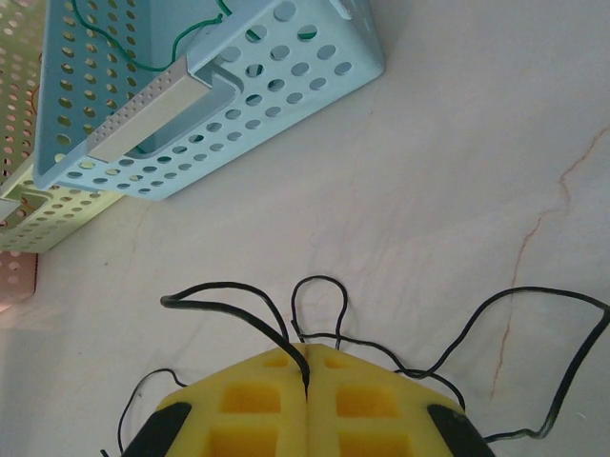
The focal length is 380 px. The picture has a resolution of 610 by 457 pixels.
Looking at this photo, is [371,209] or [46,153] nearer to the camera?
[371,209]

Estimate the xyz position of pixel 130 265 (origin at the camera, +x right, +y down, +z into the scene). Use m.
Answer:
(-0.139, 0.029, 0.300)

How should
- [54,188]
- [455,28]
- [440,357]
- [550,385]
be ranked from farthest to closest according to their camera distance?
[54,188], [455,28], [440,357], [550,385]

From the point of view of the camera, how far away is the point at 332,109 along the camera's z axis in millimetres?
207

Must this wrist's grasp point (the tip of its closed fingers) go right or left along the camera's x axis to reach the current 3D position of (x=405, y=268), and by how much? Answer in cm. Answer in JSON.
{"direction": "right", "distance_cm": 4.4}

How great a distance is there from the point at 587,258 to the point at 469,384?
6.3 cm

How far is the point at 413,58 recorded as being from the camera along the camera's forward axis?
0.602ft

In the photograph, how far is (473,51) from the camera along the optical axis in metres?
0.166

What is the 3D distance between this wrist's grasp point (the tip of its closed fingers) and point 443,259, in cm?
8.9

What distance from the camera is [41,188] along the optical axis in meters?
0.215

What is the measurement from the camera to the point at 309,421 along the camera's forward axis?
0.061m

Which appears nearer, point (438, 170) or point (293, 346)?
point (293, 346)

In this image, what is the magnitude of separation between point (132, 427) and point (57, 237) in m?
0.206

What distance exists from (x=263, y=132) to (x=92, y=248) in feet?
0.727

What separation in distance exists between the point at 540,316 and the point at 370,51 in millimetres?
134

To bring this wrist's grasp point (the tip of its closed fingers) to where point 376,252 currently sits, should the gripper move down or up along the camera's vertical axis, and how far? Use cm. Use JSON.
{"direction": "up", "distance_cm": 2.2}

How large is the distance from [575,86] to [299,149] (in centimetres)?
13.0

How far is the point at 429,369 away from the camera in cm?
15.4

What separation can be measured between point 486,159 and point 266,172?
12.3 cm

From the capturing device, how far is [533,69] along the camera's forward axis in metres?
0.151

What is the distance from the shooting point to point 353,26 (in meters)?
0.159

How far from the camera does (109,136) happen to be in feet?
0.584

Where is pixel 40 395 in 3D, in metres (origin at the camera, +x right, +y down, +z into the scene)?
(-0.248, 0.158, 0.350)

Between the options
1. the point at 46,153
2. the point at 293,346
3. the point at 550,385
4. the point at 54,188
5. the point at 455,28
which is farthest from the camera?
the point at 54,188

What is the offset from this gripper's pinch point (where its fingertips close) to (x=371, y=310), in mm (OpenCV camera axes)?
(30, 4, 79)

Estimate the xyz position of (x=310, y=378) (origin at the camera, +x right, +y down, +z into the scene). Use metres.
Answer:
(0.001, 0.029, 0.073)

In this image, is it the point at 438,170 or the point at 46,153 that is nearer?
the point at 438,170
